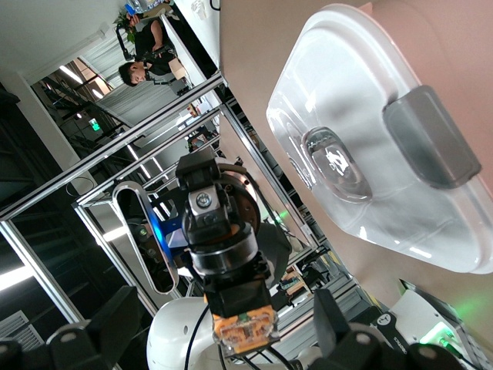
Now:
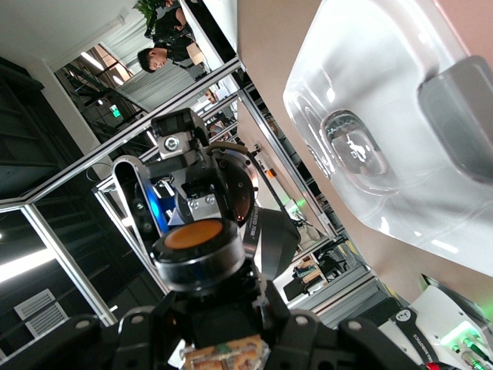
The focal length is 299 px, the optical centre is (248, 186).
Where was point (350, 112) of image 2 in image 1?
[328, 128]
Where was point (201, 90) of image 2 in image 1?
[184, 105]
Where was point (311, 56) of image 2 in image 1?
[292, 79]
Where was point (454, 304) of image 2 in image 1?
[429, 306]
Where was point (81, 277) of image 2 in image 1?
[60, 294]
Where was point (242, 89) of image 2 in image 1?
[224, 103]
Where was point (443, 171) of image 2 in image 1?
[407, 180]
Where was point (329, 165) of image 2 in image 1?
[310, 176]
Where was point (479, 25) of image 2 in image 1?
[427, 61]
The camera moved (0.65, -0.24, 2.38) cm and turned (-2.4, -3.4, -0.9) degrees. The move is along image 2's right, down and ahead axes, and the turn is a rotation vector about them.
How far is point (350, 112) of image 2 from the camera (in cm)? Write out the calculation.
Match in image 1: (328, 128)
Lens distortion: small
Without the rotation = (328, 128) rotated by (2.4, 3.4, 0.9) degrees = (349, 115)
Disparity in y = 115 - 112 = 3 px, too small to triangulate
Depth by eye: about 26.1 cm
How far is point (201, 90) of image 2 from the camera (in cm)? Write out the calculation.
Match in image 1: (184, 105)
Lens distortion: small
Without the rotation = (184, 105) rotated by (2.4, 3.4, 0.9) degrees = (203, 91)
Disparity in x = 203 - 201 = 2 px, too small to triangulate
Depth by eye: about 137.8 cm
